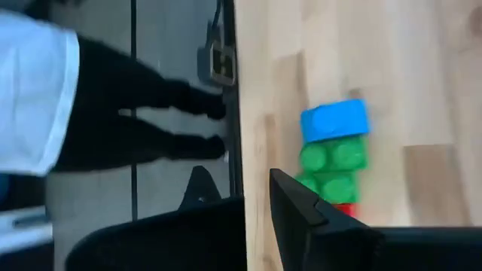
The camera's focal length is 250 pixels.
> is the blue block at pixel <335, 121> thinner than 3 inches across
yes
> longest dimension the blue block at pixel <335, 121>
Measure in inches. Leave out the unit.
2.5
